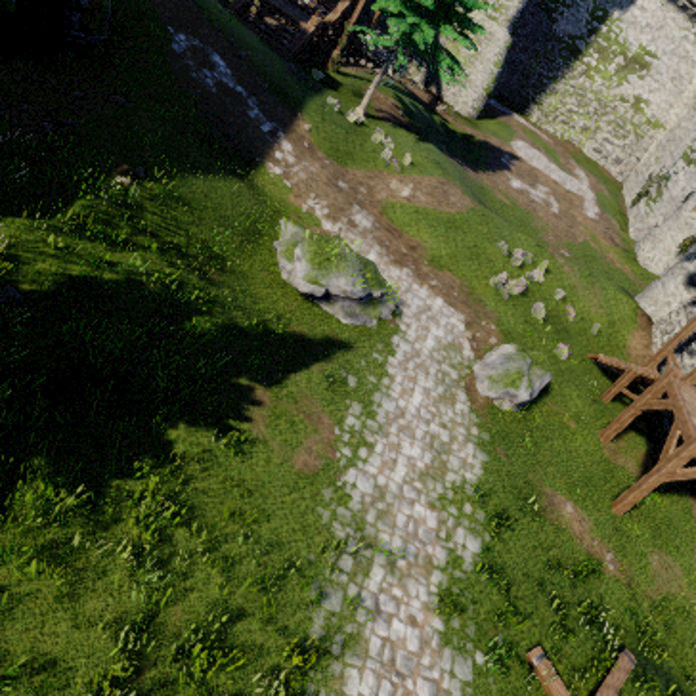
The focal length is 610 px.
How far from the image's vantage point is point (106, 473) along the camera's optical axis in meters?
10.8

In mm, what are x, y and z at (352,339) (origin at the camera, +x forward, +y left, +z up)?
(16777, -195, 276)

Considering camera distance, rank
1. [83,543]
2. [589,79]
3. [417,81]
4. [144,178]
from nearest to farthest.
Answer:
[83,543]
[144,178]
[417,81]
[589,79]

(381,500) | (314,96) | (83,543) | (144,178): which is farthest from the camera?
(314,96)

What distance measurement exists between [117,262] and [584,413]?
46.6ft

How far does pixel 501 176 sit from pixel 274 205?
19530 mm

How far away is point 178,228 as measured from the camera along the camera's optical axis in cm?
1527

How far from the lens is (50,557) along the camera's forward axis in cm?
950

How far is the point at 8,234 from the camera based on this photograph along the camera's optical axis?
12.1 metres

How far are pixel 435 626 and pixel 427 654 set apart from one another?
0.60m

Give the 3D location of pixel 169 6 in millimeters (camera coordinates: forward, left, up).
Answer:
(21222, 6097, 11843)

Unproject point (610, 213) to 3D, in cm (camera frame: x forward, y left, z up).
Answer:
(3957, -1797, 923)

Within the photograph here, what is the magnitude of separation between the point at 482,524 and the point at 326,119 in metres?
18.0

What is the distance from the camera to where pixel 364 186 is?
78.0 ft

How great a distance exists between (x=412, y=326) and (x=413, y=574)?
8.33 meters

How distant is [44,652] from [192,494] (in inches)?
125

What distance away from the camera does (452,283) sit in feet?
72.4

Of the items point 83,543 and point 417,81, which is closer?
point 83,543

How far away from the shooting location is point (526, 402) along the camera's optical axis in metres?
18.3

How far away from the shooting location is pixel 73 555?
9.44m

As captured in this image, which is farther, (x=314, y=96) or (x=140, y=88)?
(x=314, y=96)

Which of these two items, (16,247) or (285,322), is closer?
(16,247)

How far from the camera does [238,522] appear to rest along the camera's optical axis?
444 inches
